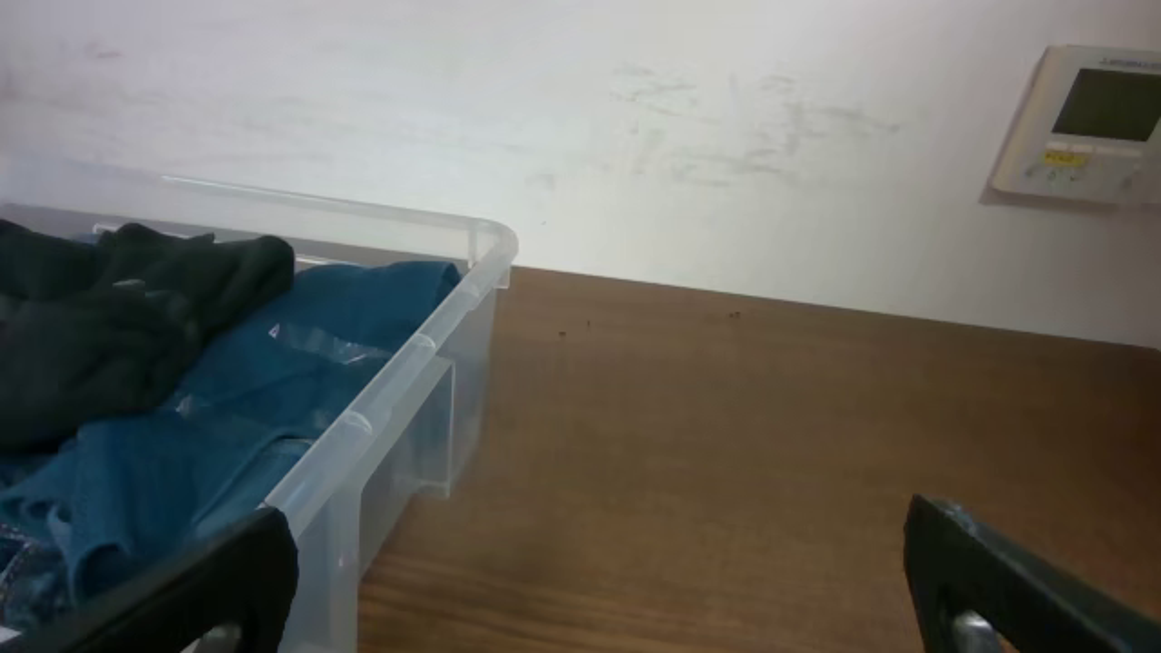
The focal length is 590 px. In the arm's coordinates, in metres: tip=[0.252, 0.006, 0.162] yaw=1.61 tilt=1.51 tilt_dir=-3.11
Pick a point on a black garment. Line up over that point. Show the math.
Black garment: at (115, 305)
Spot straight below the gripper: below the image
Offset right in the image ~ -0.192 m
Offset up in the image ~ 0.153 m
Image right, in the arm's axes = (cos(yaw), sin(yaw)) = (cos(1.61), sin(1.61)) = (-0.039, 0.999)
Image up, in the arm's axes = (-sin(yaw), cos(yaw)) = (-0.999, -0.039)
Move = offset right * image right + offset up * image up = -0.192 * (-0.039, 0.999) + 0.153 * (-0.999, -0.039) = (-0.145, -0.198) m
Target = tip + move = (0.252, 0.006) + (-0.145, -0.198) = (0.107, -0.192) m
Length of the move = sqrt((-0.145)**2 + (-0.198)**2) = 0.245 m
Already lined up (within 0.02 m)? 0.245 >= 0.02, so no
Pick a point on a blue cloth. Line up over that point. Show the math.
Blue cloth: at (135, 490)
Spot straight below the gripper: below the image
Offset right in the image ~ -0.138 m
Offset up in the image ~ 0.075 m
Image right, in the arm's axes = (cos(yaw), sin(yaw)) = (cos(1.61), sin(1.61)) = (-0.039, 0.999)
Image up, in the arm's axes = (-sin(yaw), cos(yaw)) = (-0.999, -0.039)
Move = offset right * image right + offset up * image up = -0.138 * (-0.039, 0.999) + 0.075 * (-0.999, -0.039) = (-0.070, -0.141) m
Target = tip + move = (0.252, 0.006) + (-0.070, -0.141) = (0.182, -0.135) m
Length of the move = sqrt((-0.070)**2 + (-0.141)**2) = 0.157 m
Already lined up (within 0.02 m)? 0.157 >= 0.02, so no
